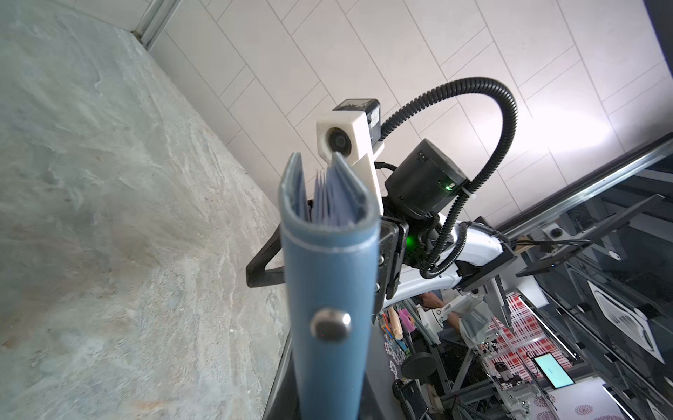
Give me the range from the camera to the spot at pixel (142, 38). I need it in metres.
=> approximately 0.623 metres
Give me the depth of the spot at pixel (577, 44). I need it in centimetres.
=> approximately 54.5 centimetres
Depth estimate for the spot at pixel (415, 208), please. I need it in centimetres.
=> approximately 24.5 centimetres
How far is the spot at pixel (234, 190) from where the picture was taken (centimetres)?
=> approximately 57.7 centimetres
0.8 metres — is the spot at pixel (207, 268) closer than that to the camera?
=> yes
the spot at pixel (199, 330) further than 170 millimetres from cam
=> yes
